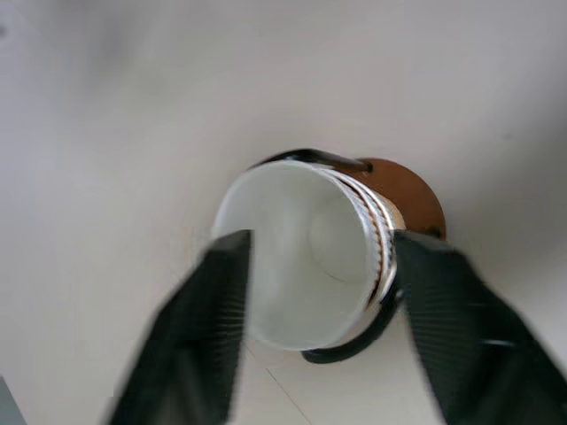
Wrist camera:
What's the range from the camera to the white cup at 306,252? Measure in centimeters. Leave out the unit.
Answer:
23.4
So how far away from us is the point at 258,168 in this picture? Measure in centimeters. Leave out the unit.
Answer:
15.8
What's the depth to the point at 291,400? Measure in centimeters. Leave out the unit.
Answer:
29.2
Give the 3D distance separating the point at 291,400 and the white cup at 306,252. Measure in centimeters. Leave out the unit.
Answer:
14.4
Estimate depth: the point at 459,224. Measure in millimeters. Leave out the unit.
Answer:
228
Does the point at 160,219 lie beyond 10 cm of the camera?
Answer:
Yes.
